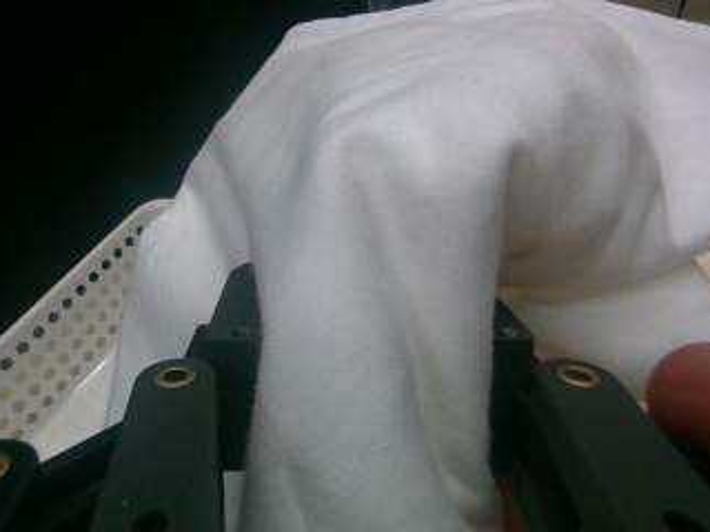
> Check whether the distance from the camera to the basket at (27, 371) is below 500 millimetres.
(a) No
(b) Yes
(b)
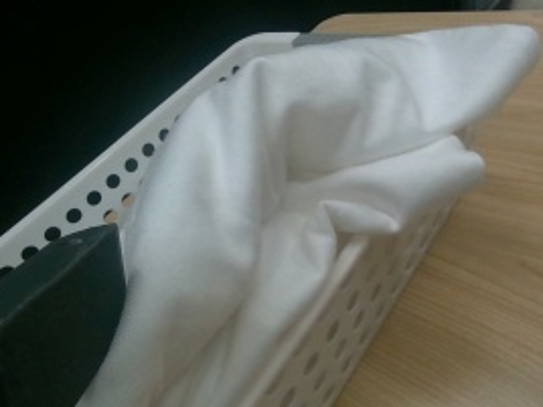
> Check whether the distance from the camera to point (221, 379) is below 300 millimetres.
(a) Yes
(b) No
(a)
